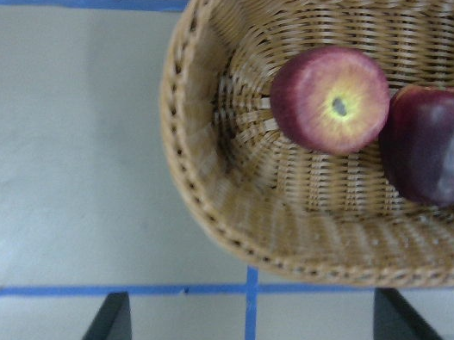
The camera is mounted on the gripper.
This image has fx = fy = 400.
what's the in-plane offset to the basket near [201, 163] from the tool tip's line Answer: Move 2.6cm left and 4.1cm up.
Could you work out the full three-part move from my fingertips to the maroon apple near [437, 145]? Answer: 13.0cm right, 5.4cm up and 11.0cm forward from the fingertips.
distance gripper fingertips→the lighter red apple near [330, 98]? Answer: About 14.4cm from the lighter red apple near [330, 98].
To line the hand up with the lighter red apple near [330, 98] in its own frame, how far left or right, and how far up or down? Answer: To line the gripper up with the lighter red apple near [330, 98] in its own frame, it should move 5.7cm right and 8.4cm up.
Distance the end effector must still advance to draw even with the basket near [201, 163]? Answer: The basket near [201, 163]: 11.8cm.
